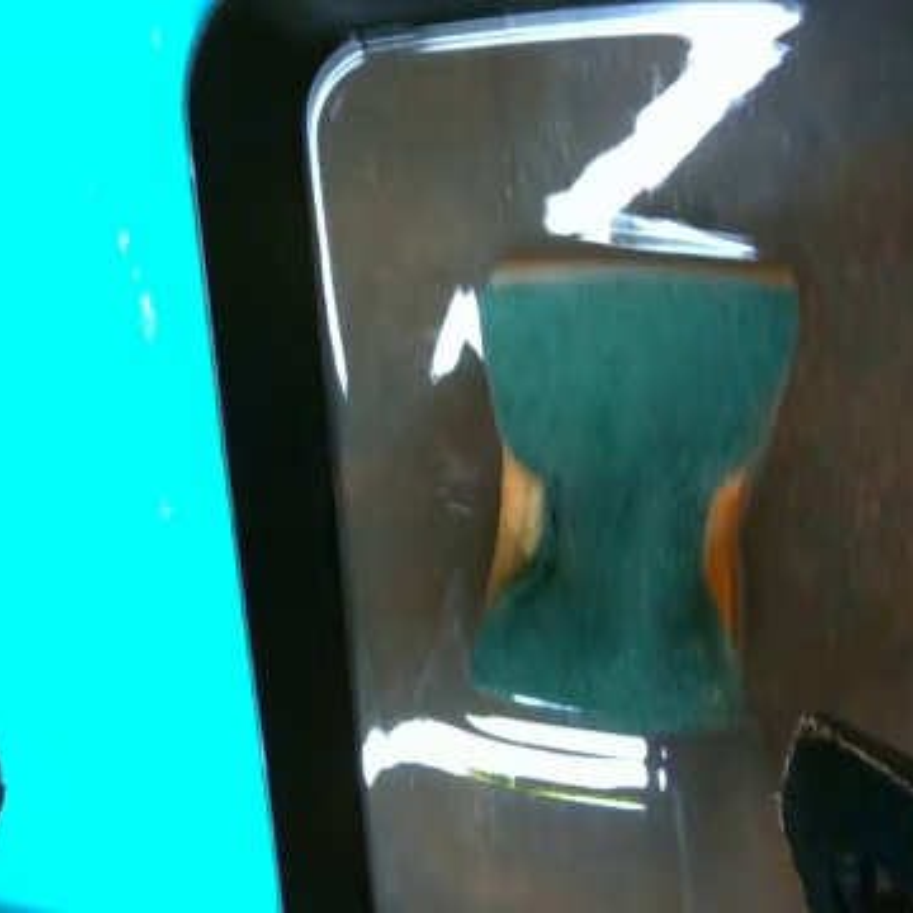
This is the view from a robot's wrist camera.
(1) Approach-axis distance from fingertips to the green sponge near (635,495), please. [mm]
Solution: About 66 millimeters, forward only.
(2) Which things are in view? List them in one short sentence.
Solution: There is a green and orange sponge, a shiny surface with a black rim, a bright cyan area and a dark object in the lower right corner.
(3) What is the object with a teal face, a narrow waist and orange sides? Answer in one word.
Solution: Sponge
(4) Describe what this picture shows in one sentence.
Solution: A sponge with a dark green face and orange sides lies on a shiny, dark surface with a black rim, next to a bright cyan area.
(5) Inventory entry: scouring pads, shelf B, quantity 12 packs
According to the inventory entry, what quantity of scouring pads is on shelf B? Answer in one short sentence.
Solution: The quantity is 12 packs.
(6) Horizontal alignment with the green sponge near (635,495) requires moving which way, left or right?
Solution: Right, judging by the image.
